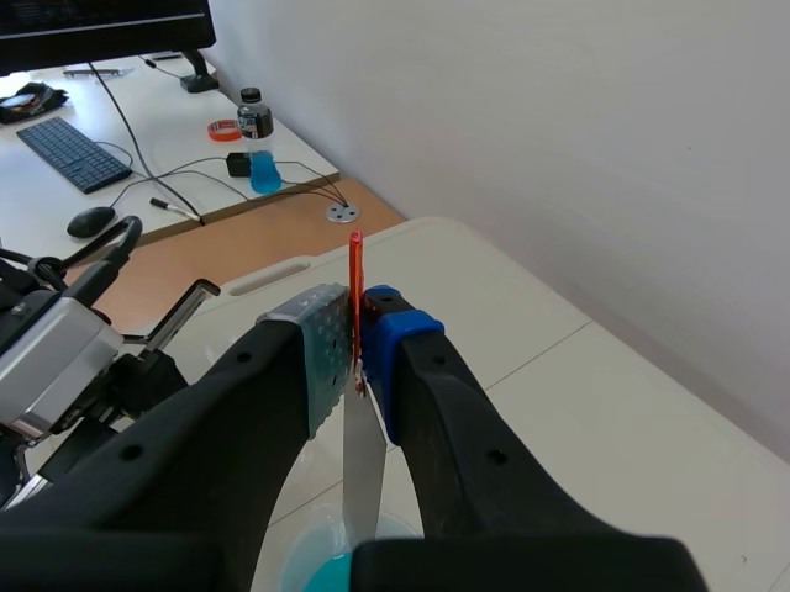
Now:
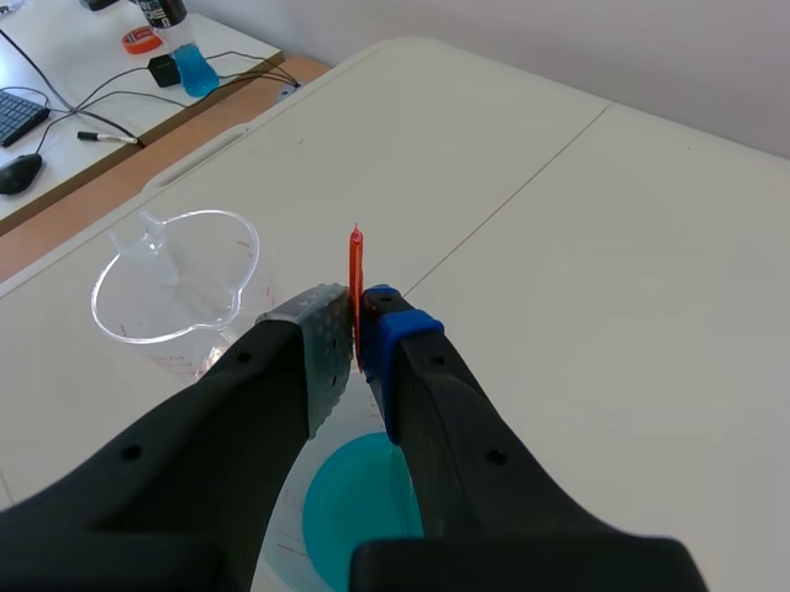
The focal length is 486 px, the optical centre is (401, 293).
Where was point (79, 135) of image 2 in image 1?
[152, 200]
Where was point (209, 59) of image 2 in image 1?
[277, 164]
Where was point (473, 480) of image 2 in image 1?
on the gripper
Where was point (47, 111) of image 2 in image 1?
[129, 172]
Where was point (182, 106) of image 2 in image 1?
[245, 198]
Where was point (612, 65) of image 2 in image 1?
[603, 277]
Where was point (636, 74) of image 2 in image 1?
[620, 289]
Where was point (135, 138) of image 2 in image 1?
[198, 216]
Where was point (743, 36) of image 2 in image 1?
[699, 291]
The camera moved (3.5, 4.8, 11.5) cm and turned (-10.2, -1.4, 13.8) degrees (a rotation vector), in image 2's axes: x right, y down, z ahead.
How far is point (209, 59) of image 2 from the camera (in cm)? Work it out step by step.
Match in image 1: (277, 164)
Lens distortion: small
Corrected for the turn = (277, 164) rotated by (10.2, 1.4, -13.8) degrees = (243, 103)
Parallax in y = 103 - 59 = 44 px
Pixels from centre = 103 - 293 = -190 px
Depth = (focal length * move down - pixels from centre * move ahead) / parallax = (486 * 4.8 - (-190) * 11.5) / 44 = (2332.8 - (-2185)) / 44 = 4517.8 / 44 = 102.7 cm
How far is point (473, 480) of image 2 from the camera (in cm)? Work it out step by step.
Match in image 1: it moves with the camera, so can't triangulate
Estimated depth ≈ 6.1 cm
